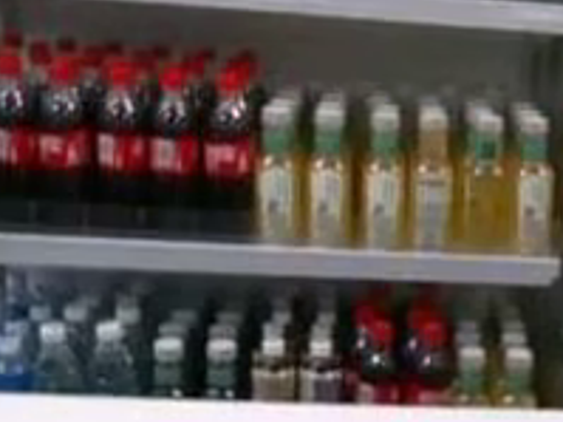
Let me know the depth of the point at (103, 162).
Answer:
134.8 centimetres
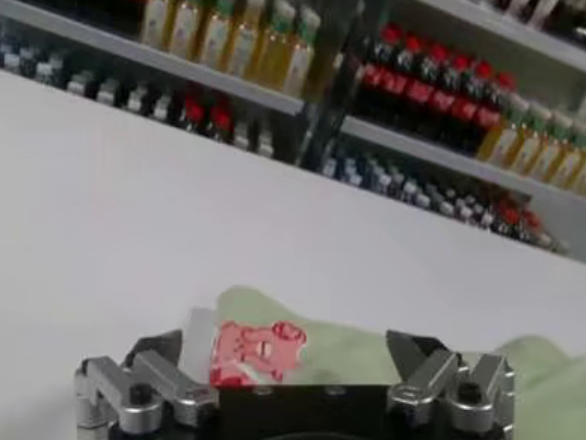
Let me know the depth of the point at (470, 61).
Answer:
139.7 centimetres
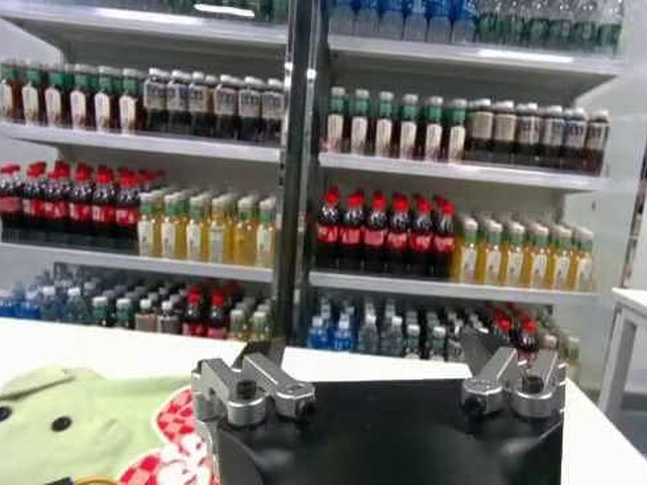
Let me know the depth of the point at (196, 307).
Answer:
138.3 centimetres
